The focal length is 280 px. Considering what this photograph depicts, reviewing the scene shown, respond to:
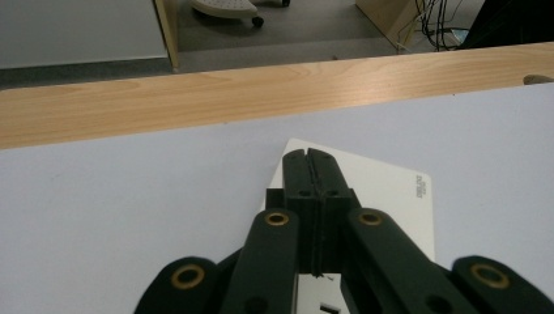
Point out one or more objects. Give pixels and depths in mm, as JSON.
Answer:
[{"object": "strip", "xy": [392, 190], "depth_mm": 152}]

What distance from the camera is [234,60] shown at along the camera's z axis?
4.567 feet

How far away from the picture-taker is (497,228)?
0.556 feet

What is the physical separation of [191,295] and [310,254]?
0.038 m

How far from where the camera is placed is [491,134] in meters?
0.222

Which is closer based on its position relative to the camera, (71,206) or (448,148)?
(71,206)

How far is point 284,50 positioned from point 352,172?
56.52 inches

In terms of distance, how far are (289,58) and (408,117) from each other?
1.294 meters

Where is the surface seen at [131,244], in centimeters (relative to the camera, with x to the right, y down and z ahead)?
(-7.9, 4.7, 15.2)

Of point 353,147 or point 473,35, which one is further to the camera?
point 473,35

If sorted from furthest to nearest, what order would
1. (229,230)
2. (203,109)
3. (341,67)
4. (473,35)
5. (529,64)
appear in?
1. (473,35)
2. (529,64)
3. (341,67)
4. (203,109)
5. (229,230)

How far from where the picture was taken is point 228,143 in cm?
20.0

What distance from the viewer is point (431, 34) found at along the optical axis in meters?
1.539

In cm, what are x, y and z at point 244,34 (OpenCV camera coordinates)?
(-17.9, -67.5, 155.9)

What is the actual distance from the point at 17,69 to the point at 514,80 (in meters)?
1.628

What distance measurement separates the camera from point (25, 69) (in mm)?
1183

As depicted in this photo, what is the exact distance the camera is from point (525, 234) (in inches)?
6.61

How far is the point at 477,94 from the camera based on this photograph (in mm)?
254
